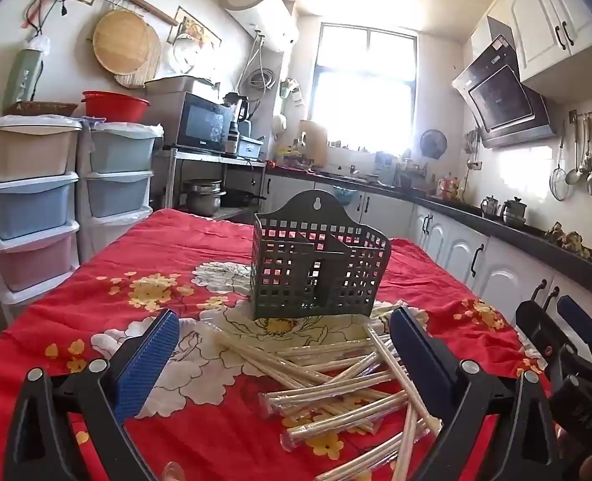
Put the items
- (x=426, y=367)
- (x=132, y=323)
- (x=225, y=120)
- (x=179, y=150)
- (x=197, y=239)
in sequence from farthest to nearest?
1. (x=225, y=120)
2. (x=179, y=150)
3. (x=197, y=239)
4. (x=132, y=323)
5. (x=426, y=367)

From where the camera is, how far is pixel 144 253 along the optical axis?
408 millimetres

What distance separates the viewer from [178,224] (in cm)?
61.2

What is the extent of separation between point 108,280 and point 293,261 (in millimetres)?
263

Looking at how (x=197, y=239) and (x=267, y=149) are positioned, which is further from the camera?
(x=267, y=149)

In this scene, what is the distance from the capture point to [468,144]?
6.388 ft

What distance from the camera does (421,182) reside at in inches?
88.36

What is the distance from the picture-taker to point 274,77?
6.891ft

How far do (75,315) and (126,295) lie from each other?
3.32 inches

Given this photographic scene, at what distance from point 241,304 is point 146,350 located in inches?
10.38

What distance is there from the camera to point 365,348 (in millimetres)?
280

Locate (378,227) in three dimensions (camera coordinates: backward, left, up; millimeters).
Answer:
(-1996, -666, 103)

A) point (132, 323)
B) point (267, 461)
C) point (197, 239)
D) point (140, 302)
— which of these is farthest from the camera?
point (197, 239)

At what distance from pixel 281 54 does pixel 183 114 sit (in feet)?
5.590

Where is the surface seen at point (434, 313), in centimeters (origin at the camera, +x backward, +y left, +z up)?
(-35.7, -22.2, -11.5)

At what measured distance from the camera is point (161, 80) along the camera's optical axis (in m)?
0.954

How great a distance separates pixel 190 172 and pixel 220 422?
1788 mm

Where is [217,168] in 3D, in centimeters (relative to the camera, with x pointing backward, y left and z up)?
(-203.6, 65.1, 60.8)

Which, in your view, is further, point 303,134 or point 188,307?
point 303,134

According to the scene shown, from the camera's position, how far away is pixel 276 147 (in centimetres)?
248.6

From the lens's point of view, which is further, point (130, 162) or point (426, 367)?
point (130, 162)

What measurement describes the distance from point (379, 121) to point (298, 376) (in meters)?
2.707

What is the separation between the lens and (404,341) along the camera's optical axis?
94 millimetres
